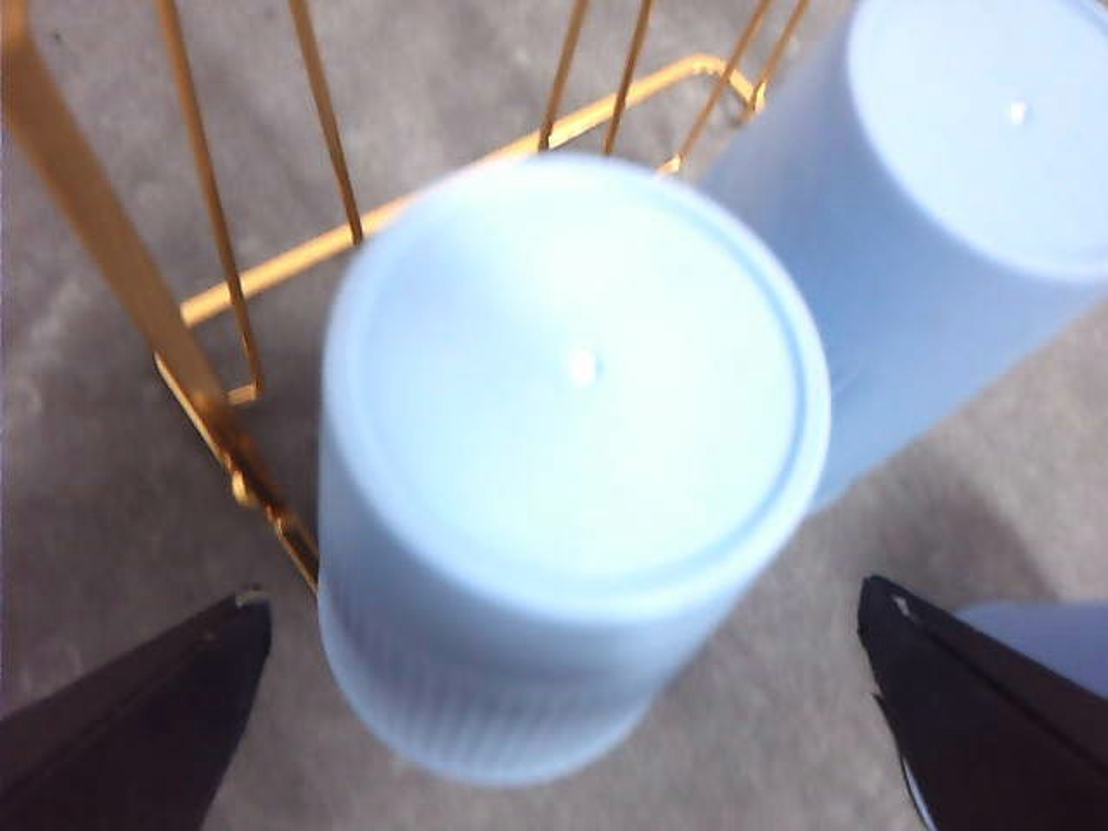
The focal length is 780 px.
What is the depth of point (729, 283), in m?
0.09
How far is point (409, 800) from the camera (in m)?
0.20
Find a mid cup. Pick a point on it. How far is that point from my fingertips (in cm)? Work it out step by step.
Where the fingertips would meet: at (573, 604), depth ≈ 12.3 cm
Mid cup: at (970, 191), depth ≈ 10.6 cm
Ahead = object depth - fingertip depth = 10.6 - 12.3 = -1.7 cm
Right of the fingertips ≈ 5.3 cm
Down from the fingertips ≈ -6.0 cm
Distance = √(ahead² + right² + down²) = √((-1.7)² + 5.3² + (-6.0)²) = 8.2 cm
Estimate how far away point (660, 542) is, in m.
0.08
